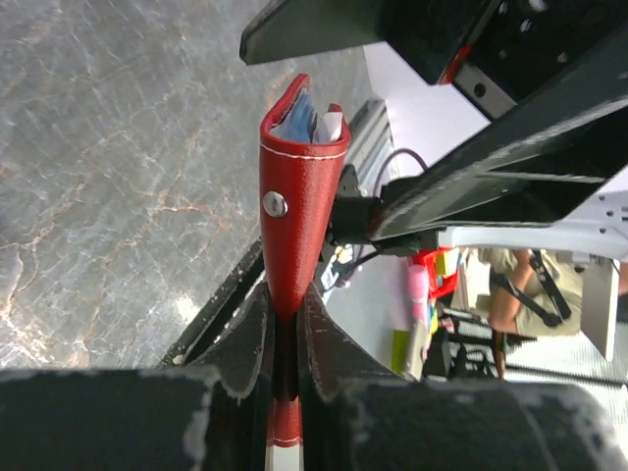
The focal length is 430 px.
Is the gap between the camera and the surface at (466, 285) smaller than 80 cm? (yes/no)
No.

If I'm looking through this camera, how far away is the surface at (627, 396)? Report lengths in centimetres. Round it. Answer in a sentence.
I'd estimate 381 cm.

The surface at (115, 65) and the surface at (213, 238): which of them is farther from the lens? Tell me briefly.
the surface at (213, 238)

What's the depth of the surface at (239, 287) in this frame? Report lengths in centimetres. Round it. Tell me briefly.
41 cm from the camera.

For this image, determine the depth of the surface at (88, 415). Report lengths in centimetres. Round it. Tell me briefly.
Looks like 3 cm.

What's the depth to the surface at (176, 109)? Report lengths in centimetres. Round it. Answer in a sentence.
Its depth is about 33 cm.

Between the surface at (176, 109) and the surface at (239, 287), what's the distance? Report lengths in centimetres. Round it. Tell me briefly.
Somewhere around 17 cm.

